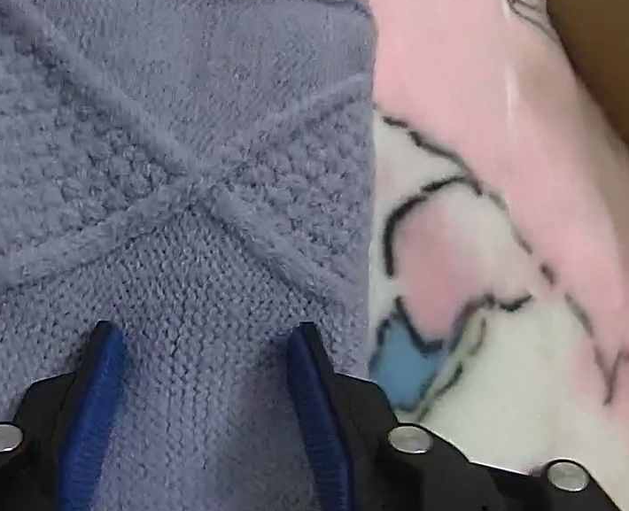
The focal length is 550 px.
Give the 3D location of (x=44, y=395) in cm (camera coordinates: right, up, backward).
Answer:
(-4.5, -2.5, -8.4)

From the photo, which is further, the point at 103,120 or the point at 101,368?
the point at 103,120

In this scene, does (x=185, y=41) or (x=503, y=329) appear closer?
(x=185, y=41)

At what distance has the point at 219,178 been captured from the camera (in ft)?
0.41

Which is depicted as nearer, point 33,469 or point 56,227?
point 33,469

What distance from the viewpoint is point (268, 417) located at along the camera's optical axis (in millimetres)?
114

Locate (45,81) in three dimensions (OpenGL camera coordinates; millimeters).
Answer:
(-61, 40, -110)

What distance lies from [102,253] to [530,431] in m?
0.15

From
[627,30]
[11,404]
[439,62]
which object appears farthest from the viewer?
[627,30]

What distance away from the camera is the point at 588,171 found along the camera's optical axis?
0.27 m

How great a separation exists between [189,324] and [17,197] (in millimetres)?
46

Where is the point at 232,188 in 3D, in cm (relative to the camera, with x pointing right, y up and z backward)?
(-1.9, 1.6, -12.6)

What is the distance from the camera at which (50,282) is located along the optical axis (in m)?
0.10

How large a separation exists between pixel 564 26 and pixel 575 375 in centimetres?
25.4

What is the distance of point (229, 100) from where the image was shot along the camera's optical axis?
135 mm

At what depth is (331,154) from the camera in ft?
0.47

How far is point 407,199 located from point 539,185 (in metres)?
0.09

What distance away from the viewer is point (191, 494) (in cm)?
10.2

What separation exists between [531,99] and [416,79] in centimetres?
8.8

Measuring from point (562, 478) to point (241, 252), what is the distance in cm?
8.3

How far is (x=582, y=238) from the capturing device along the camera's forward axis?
236 millimetres

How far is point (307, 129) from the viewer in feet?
0.47

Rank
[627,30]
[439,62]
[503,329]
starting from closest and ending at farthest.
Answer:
[503,329], [439,62], [627,30]
